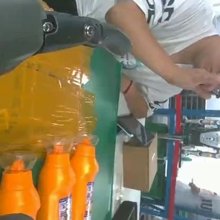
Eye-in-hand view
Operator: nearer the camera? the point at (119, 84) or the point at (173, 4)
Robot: The point at (173, 4).
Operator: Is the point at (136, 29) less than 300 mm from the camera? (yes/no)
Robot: No.
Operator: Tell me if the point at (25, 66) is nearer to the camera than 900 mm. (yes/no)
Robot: Yes.
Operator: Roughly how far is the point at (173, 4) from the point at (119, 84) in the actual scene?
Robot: Approximately 361 mm.
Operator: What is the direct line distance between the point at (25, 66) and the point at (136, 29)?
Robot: Approximately 426 mm.
